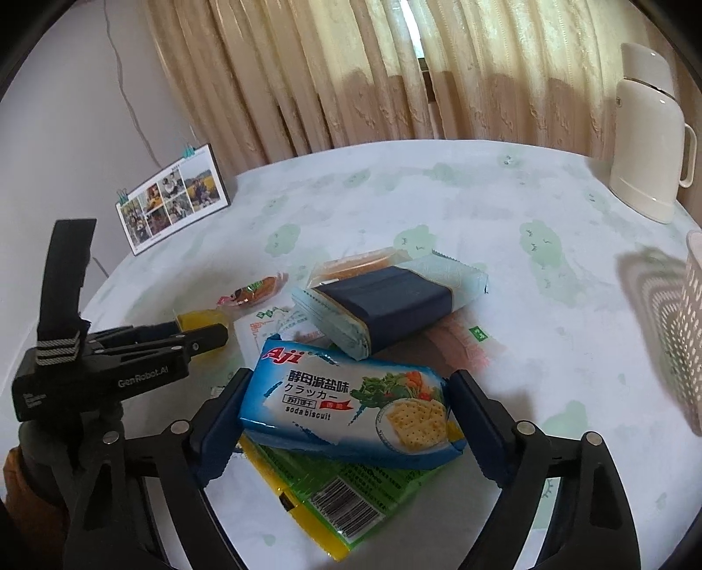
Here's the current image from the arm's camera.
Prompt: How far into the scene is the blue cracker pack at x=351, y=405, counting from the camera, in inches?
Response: 3.8 inches

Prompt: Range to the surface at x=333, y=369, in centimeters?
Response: 10.9 centimeters

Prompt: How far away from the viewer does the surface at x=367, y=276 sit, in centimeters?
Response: 16.5 centimeters

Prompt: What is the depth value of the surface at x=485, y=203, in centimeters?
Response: 26.1 centimeters

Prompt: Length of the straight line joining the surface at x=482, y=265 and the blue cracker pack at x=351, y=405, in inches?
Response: 6.3 inches

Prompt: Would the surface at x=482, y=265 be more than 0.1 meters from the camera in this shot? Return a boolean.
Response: true

